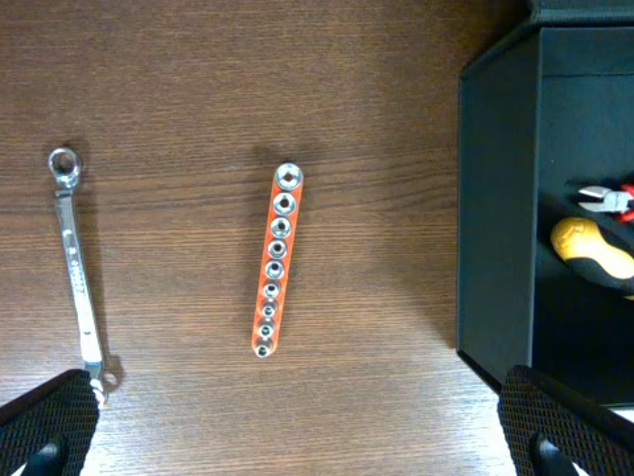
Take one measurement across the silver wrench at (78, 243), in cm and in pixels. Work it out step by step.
True size ≈ 16.5 cm
Edge pixels: (61, 147), (106, 399)
Apparent size = sqrt((106 - 61)^2 + (399 - 147)^2) = 256 px
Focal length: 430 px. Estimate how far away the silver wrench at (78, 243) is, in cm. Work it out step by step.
Depth = focal length * true size / apparent size = 430 * 16.5 / 256 = 27.7 cm
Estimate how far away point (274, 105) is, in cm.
26.7
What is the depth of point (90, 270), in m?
0.275
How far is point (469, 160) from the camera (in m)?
0.263
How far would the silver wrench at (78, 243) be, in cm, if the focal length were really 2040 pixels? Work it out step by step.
Depth = focal length * true size / apparent size = 2040 * 16.5 / 256 = 131.5 cm
